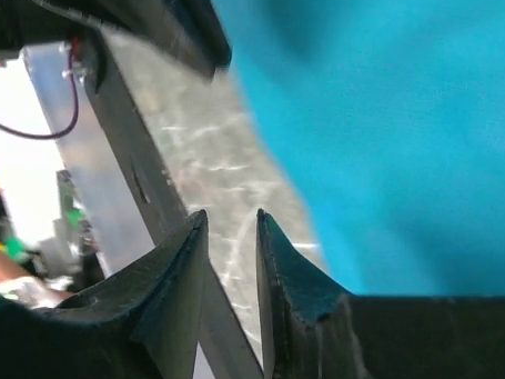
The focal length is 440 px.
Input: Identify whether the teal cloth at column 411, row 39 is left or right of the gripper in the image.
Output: From what I can see, right.
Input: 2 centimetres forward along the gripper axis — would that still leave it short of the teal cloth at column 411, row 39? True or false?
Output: True.
